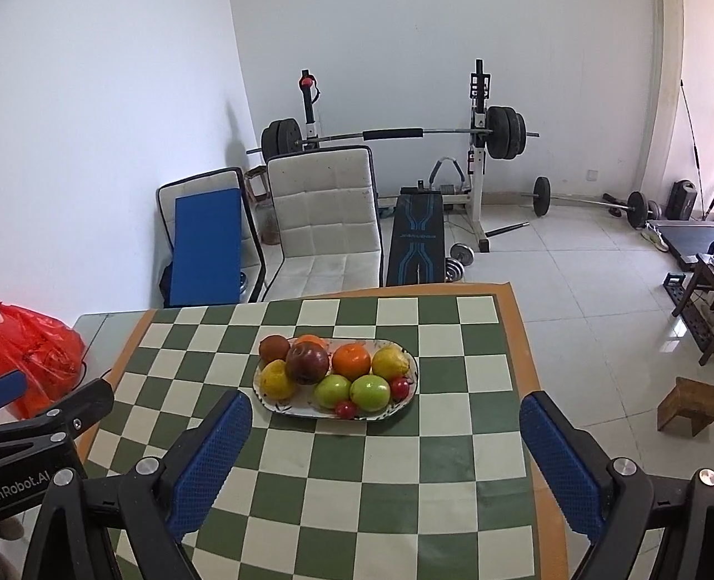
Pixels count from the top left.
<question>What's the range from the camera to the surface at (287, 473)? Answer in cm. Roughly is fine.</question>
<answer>about 44 centimeters</answer>
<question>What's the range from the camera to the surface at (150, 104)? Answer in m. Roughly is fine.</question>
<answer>about 1.09 meters</answer>
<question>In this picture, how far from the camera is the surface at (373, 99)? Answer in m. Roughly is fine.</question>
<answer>about 1.97 meters</answer>
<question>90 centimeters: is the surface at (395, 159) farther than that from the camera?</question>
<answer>yes</answer>
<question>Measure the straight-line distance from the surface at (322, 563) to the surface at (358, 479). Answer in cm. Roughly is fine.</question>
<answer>about 14 centimeters</answer>
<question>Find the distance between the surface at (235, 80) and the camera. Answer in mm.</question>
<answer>about 1807 millimeters</answer>
